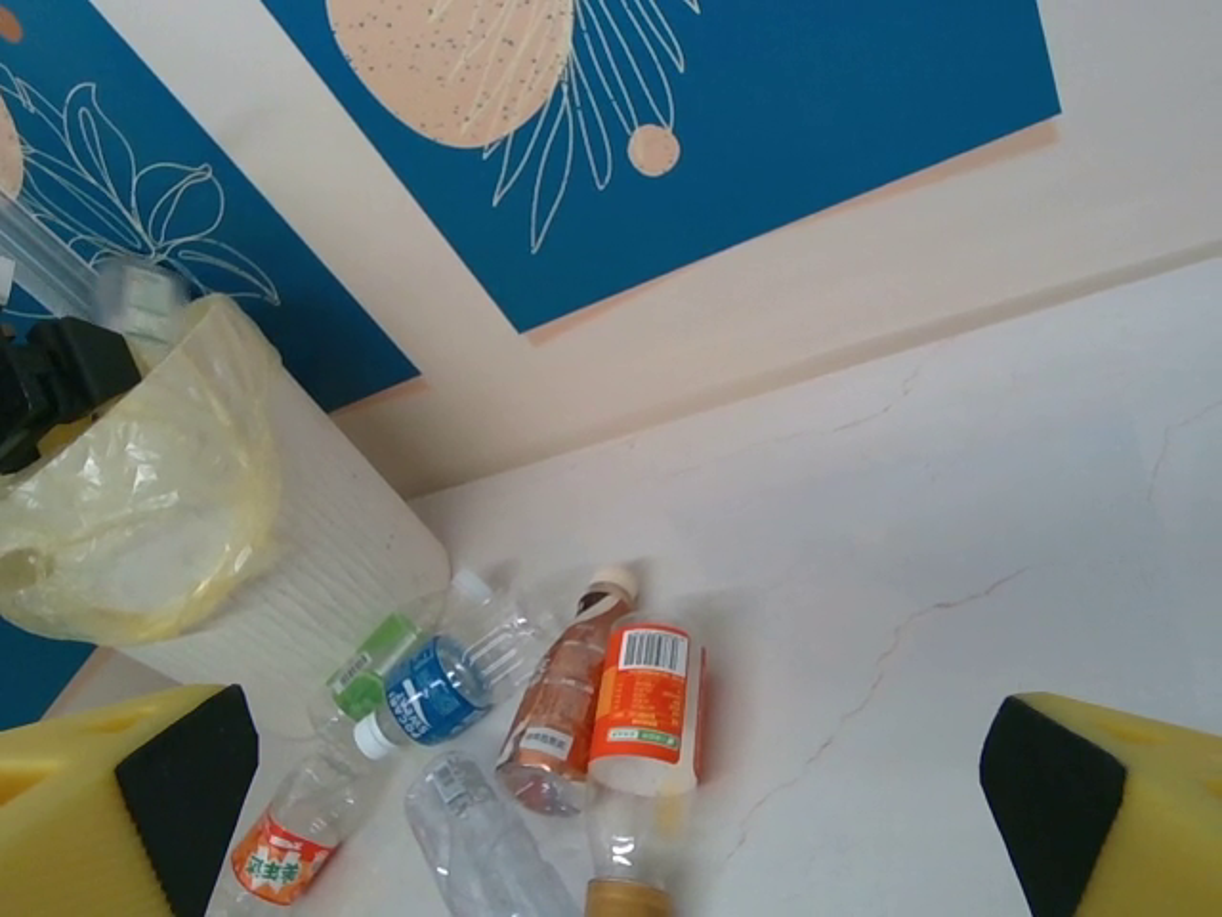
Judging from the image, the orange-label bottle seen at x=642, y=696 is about 7.1 cm long.
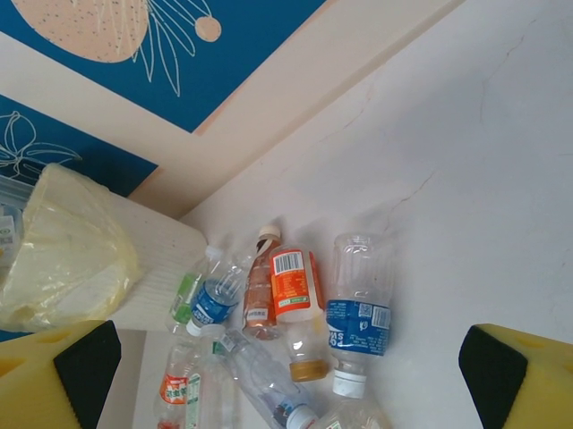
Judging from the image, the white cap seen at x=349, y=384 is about 3.0 cm long.
